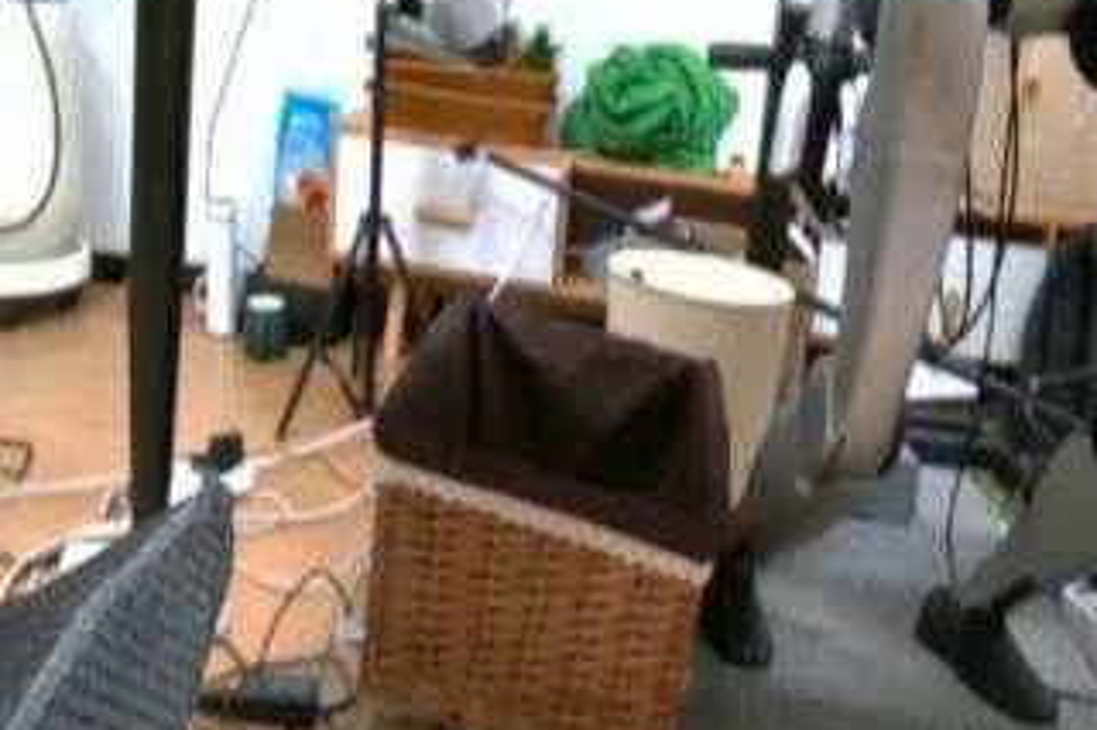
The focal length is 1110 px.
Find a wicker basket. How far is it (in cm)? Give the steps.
Position in the image: (529, 632)
Opposite edges: (370, 581), (684, 682)
Span in pixels = sqrt((684 - 370)**2 + (682 - 581)**2) = 330 px
True span ~ 29.1 cm
Distance from the camera = focal length * true span / span in pixels = 1110 * 29.1 / 330 = 97.9 cm
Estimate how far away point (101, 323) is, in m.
2.411
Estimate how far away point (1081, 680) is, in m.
1.322
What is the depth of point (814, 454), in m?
1.088
